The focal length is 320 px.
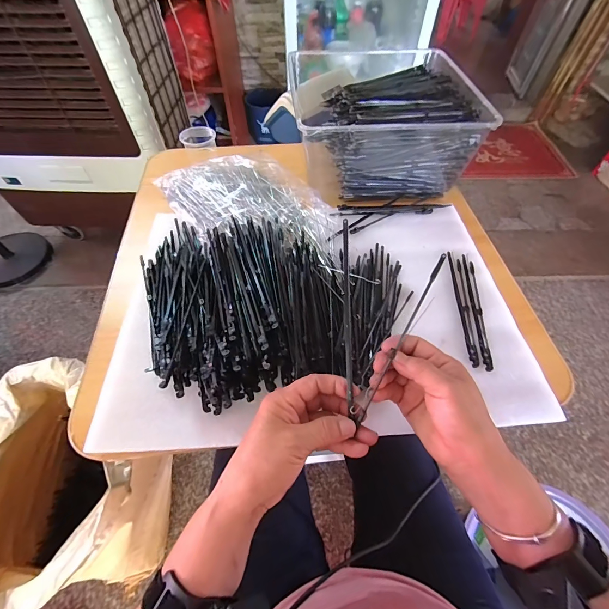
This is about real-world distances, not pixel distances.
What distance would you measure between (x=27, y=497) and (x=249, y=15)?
7.153ft

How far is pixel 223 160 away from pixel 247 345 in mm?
375

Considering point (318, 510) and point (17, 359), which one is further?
point (17, 359)

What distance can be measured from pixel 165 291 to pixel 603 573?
486mm

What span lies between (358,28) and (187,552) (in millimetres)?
2059

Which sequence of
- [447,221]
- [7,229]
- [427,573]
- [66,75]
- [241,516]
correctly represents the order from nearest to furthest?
[241,516] → [427,573] → [447,221] → [66,75] → [7,229]

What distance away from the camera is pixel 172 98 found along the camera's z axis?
1.133m

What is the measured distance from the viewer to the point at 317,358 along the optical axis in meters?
0.357

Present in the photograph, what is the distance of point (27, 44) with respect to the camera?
2.753ft

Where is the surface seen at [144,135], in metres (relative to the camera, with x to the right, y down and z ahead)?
(-0.512, -0.542, 1.021)

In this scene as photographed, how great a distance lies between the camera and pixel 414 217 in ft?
1.770

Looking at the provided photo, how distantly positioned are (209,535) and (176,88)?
1.368m

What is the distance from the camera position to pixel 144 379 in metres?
0.358

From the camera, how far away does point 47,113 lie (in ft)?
3.210

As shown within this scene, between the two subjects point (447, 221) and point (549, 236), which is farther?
point (549, 236)

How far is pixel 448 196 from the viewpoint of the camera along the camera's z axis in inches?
22.99

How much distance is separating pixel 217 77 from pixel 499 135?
5.767 feet

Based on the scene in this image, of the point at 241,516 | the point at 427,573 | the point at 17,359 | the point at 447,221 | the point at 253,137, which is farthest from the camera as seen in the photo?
the point at 253,137

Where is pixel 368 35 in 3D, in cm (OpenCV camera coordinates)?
(30.6, -129.0, 152.5)

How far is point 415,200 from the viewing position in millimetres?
565

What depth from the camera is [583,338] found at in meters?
1.257

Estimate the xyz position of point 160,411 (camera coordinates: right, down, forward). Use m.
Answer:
(-0.158, 0.117, 0.350)

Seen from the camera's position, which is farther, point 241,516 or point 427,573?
point 427,573
